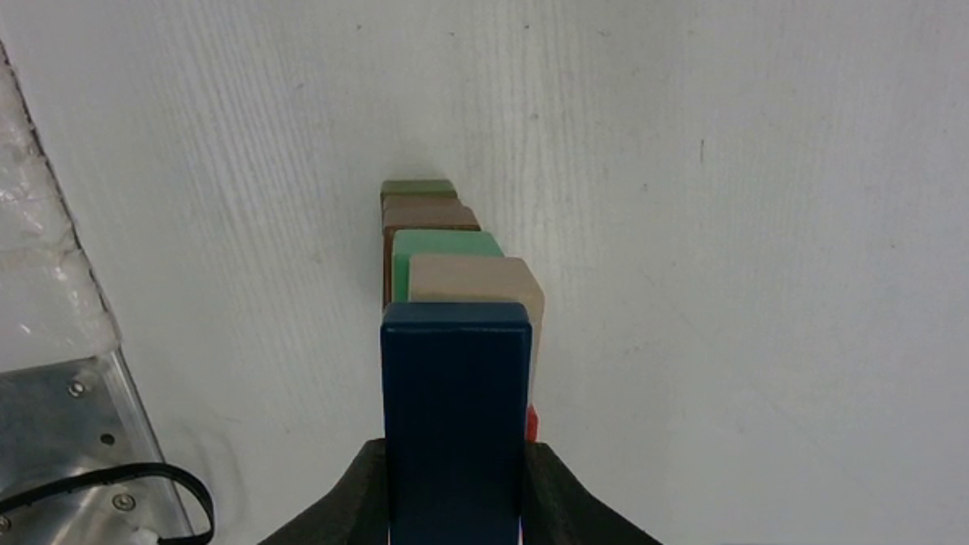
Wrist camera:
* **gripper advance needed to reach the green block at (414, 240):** 2 in
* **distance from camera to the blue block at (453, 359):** 5 in
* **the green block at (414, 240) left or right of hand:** left
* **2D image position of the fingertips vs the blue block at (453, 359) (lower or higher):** lower
